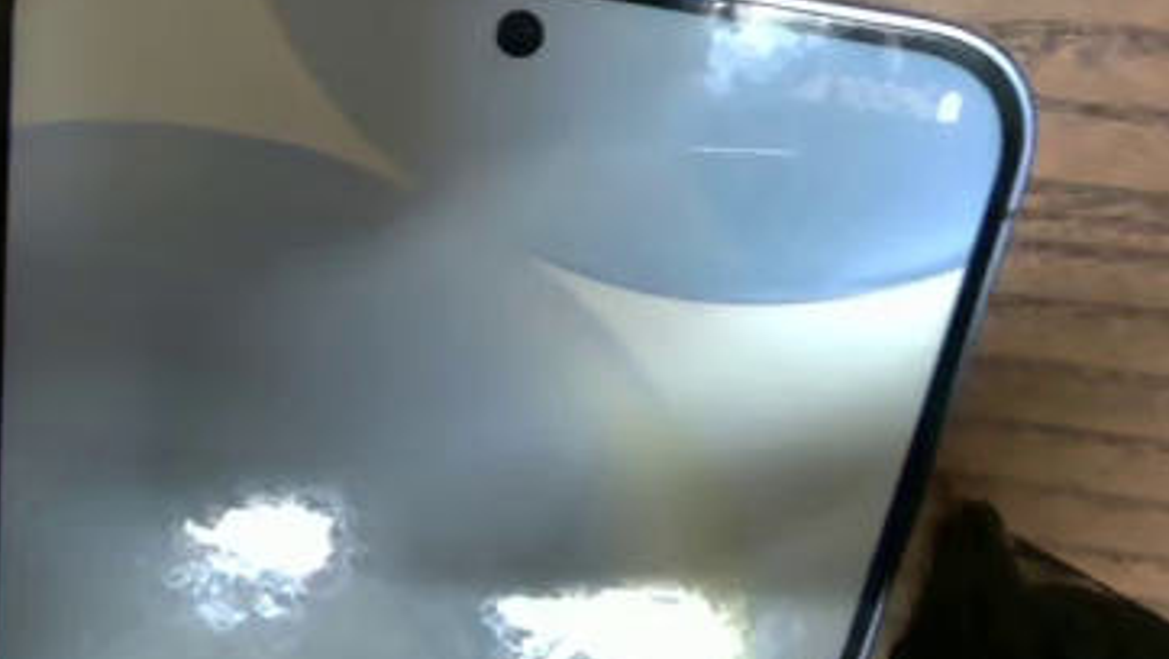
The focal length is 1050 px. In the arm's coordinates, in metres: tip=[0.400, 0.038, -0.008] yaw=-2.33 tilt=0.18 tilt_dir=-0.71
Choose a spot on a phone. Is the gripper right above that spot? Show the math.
Phone: pixel (473, 334)
Where the gripper would land: (463, 576)
Error right in the picture: about 0.001 m
Error up in the picture: about 0.026 m
Picture right, in the arm's axes = (cos(yaw), sin(yaw)) = (cos(-2.33), sin(-2.33)) = (-0.688, -0.725)
Picture up, in the arm's axes = (-sin(yaw), cos(yaw)) = (0.725, -0.688)
Move = error right * picture right + error up * picture up = 0.001 * (-0.688, -0.725) + 0.026 * (0.725, -0.688) = (0.018, -0.019) m
Target = tip + move = (0.400, 0.038) + (0.018, -0.019) = (0.418, 0.019) m
Distance to move = sqrt(0.018^2 + (-0.019)^2) = 0.026 m
Lined up (within 0.02 m)? 0.026 >= 0.02, so no
